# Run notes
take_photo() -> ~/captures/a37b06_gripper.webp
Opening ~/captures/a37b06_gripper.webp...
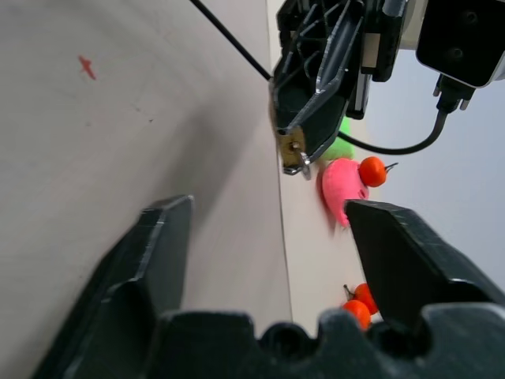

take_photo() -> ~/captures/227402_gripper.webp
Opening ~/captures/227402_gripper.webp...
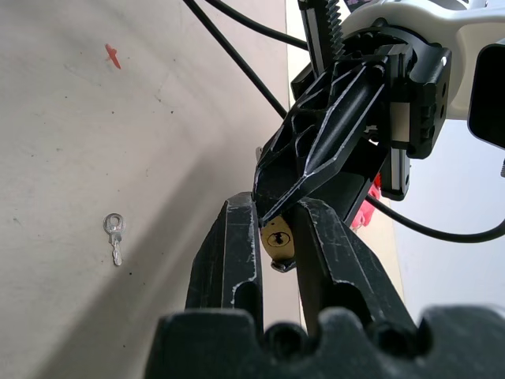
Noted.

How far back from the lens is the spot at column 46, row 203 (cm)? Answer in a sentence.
The distance from the camera to the spot at column 46, row 203 comes out to 13.6 cm.
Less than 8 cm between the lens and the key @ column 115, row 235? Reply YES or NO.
NO.
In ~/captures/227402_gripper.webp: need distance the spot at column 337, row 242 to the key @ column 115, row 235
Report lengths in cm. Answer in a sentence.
The direct distance between the spot at column 337, row 242 and the key @ column 115, row 235 works out to 12.6 cm.
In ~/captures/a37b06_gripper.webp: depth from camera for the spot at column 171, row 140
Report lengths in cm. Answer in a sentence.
Measured from the camera, the spot at column 171, row 140 is 22.8 cm away.
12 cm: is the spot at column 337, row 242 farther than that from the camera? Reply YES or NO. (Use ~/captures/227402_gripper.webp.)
NO.
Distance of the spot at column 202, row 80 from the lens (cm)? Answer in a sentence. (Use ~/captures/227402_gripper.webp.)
The distance between the lens and the spot at column 202, row 80 is 24.7 cm.
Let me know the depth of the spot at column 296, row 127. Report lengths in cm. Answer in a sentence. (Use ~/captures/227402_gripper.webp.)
The estimated depth of the spot at column 296, row 127 from the camera is 10.5 cm.
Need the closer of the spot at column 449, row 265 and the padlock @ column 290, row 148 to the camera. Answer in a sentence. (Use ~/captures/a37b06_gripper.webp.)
Weighing the spot at column 449, row 265 against the padlock @ column 290, row 148 for camera distance, the nearer is the spot at column 449, row 265.
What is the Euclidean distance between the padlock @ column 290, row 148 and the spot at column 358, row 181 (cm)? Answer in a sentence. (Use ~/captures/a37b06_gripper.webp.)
The padlock @ column 290, row 148 and the spot at column 358, row 181 sit about 35.5 cm from each other.
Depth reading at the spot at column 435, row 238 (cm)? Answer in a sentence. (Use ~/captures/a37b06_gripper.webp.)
The photo places the spot at column 435, row 238 at a depth of 6.9 cm.
